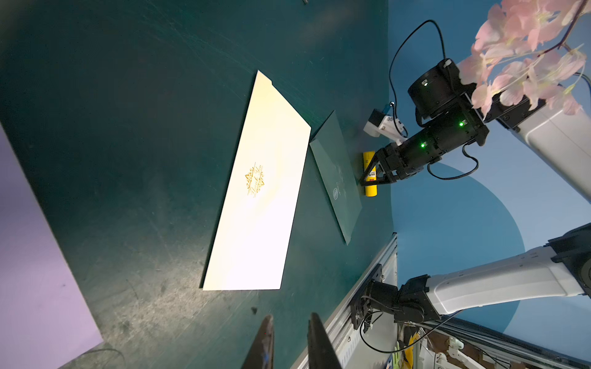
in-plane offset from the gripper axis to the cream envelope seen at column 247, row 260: 4.9 cm to the left / 7.0 cm down.
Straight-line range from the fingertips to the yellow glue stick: 43.1 cm.
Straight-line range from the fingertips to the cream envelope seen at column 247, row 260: 13.8 cm.
